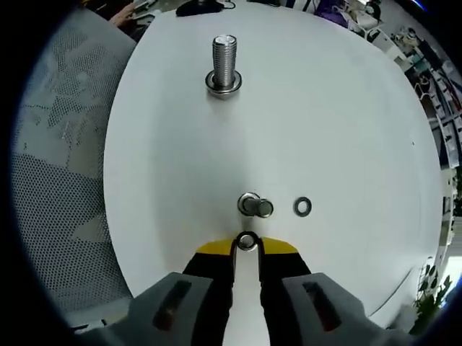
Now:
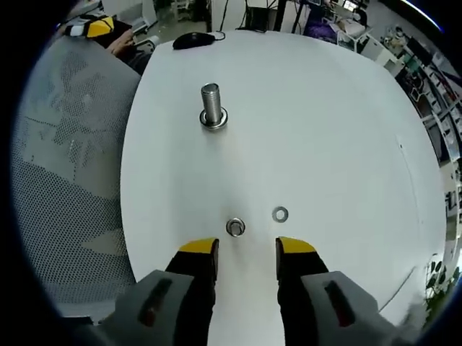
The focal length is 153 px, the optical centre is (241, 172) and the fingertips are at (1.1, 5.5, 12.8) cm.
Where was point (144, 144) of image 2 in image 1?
[133, 111]
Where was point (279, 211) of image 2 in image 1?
[301, 202]
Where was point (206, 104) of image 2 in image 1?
[217, 62]
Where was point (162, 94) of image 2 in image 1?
[161, 57]
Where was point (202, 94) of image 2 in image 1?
[213, 47]
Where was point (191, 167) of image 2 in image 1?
[191, 141]
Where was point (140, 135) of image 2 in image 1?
[130, 101]
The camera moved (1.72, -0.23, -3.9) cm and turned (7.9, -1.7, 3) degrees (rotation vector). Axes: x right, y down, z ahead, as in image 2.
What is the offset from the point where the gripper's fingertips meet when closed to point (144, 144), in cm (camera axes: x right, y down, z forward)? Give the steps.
Match in image 1: (133, 111)
Lens distortion: too large to triangulate
Estimated depth: about 18.8 cm
Right of the camera: about -14.2 cm
Down from the camera: about -4.0 cm
Offset = (right, down, depth) - fingertips = (-14.2, -4.0, 18.8) - (1.1, 5.5, 12.8) = (-15.3, -9.5, 6.0) cm
If I closed now, would that point be between the fingertips? no
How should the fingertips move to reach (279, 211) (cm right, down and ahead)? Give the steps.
Match in image 1: (301, 202)
Lens distortion: small
Without the rotation = (301, 202) rotated by (-7.9, 1.7, -3) degrees = (311, 222)
Disparity in x = 311 - 279 = 32 px
Pixels from centre = 311 - 241 = 70 px
Depth = (focal length * move right - pixels from centre * move ahead) / disparity = (153 * 1.72 - 70 * (-3.9)) / 32 = (263.16 - (-273)) / 32 = 536.16 / 32 = 16.8 cm
Right of the camera: about 4.4 cm
Down from the camera: about 4.5 cm
Offset = (right, down, depth) - fingertips = (4.4, 4.5, 16.8) - (1.1, 5.5, 12.8) = (3.3, -1.0, 4.0) cm
If I closed now, would that point be between the fingertips? no
